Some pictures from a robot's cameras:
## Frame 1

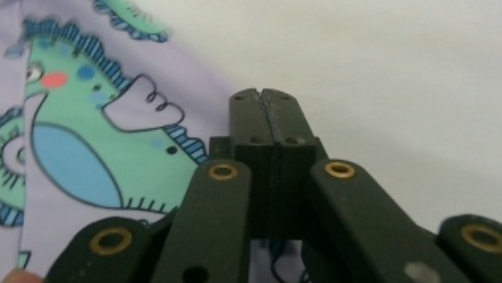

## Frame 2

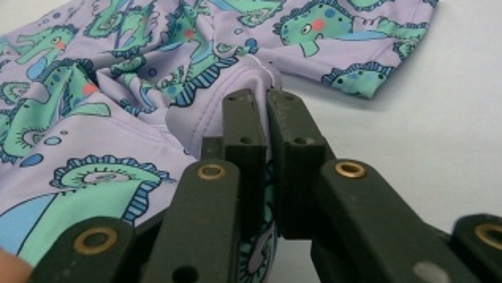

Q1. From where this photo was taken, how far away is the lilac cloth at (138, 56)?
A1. 24.3 cm

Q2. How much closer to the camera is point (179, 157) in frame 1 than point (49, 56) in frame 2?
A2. 17.5 cm

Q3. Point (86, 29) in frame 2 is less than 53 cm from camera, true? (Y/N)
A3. Y

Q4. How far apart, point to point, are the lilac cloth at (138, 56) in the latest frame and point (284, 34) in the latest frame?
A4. 10.5 cm

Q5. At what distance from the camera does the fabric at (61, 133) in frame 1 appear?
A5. 12.2 cm

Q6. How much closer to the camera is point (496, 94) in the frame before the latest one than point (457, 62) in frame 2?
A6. 5.9 cm

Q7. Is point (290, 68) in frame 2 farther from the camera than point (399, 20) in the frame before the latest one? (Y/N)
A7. Y

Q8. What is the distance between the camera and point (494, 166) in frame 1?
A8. 12.2 cm

